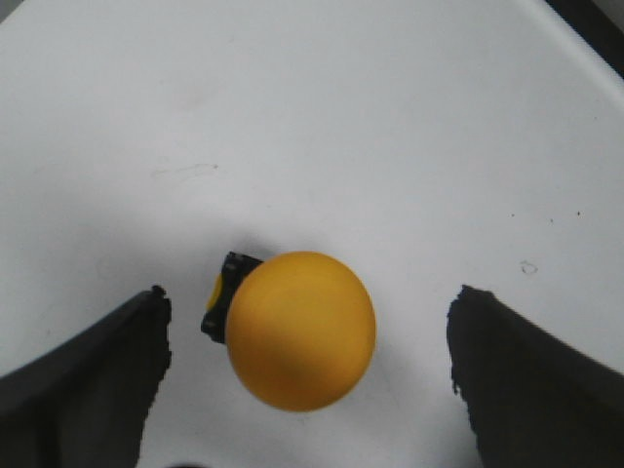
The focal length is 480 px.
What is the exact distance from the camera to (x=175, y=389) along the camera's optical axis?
17.9 cm

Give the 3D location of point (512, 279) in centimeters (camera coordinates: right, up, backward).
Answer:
(9.3, -3.1, -22.4)

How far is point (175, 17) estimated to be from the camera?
192 mm

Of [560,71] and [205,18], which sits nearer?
[205,18]

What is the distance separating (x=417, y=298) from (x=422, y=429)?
55mm

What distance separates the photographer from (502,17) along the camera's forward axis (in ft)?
0.775

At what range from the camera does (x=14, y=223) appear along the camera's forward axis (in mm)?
169

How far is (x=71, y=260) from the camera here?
17.3 centimetres

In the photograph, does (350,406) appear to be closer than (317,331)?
No

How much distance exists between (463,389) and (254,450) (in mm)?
106

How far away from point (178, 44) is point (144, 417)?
14.2 cm

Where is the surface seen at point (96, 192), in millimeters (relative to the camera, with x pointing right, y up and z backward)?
(-80, 7, -178)

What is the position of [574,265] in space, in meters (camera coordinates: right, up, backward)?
(0.127, -0.026, -0.234)

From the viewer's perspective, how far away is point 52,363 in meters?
0.078

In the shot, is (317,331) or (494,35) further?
(494,35)

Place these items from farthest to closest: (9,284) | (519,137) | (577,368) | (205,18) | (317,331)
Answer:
(519,137) → (205,18) → (9,284) → (317,331) → (577,368)

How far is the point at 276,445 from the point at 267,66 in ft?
0.500

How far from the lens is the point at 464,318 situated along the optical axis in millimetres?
113

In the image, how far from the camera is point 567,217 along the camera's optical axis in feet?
0.774

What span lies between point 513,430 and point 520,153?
0.171 m

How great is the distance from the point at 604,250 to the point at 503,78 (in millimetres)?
99

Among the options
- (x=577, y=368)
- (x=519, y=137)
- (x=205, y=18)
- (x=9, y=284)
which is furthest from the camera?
(x=519, y=137)

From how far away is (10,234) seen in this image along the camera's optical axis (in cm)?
16.9
